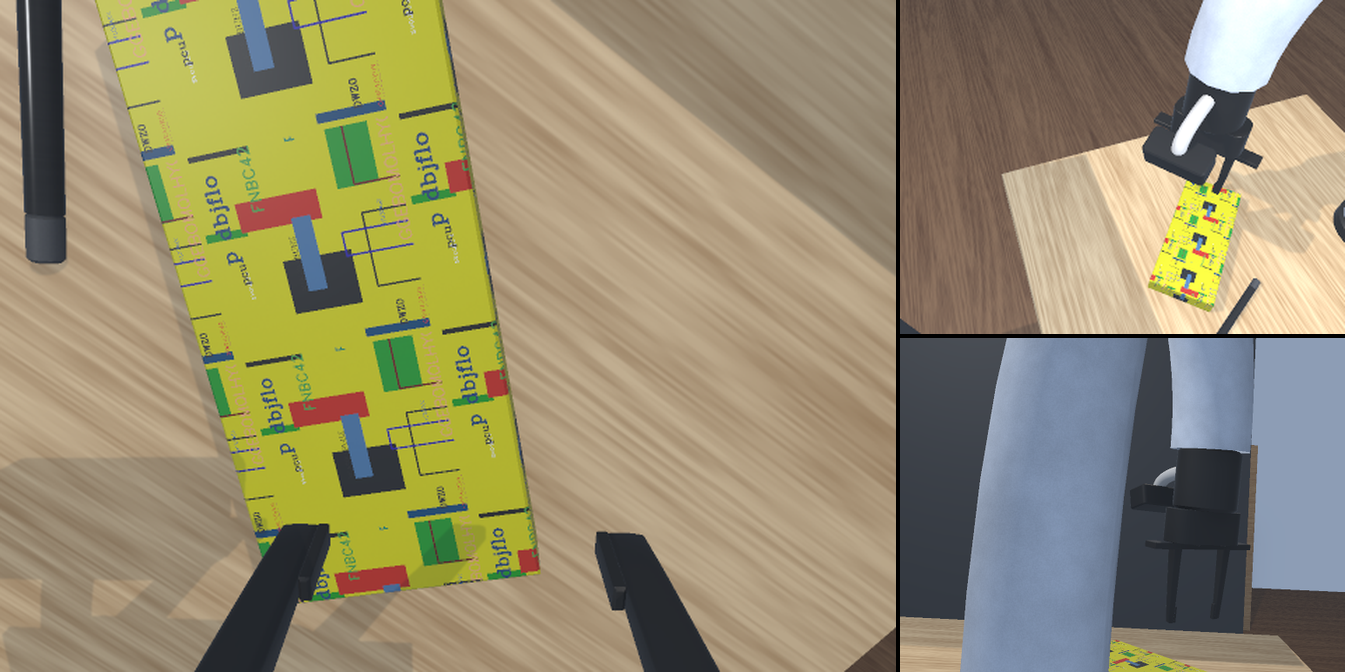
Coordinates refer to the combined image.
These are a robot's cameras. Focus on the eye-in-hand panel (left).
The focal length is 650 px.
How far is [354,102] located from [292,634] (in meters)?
0.173

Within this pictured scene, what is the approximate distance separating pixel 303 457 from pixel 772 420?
0.134m

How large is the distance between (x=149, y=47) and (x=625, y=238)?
0.419ft

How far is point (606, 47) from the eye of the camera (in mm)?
164

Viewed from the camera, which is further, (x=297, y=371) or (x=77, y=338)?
(x=77, y=338)

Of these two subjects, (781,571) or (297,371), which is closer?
(297,371)

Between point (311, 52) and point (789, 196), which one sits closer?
point (311, 52)

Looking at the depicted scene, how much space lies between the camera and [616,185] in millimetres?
173

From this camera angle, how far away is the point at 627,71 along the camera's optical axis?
16.6 cm

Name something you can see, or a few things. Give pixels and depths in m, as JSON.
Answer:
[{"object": "pen", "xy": [43, 129], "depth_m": 0.171}, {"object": "box", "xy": [335, 276], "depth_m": 0.162}]

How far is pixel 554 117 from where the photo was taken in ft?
0.557

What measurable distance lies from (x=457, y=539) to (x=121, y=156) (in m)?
0.142

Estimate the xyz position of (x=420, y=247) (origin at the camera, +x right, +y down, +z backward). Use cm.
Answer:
(-0.7, -2.2, -15.9)

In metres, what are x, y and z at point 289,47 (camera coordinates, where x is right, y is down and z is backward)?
(-0.037, -0.066, -0.149)

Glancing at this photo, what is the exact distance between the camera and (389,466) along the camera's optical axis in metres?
0.175

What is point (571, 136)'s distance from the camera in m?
0.171

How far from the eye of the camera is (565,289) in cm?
18.2

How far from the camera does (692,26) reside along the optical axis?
0.531 ft
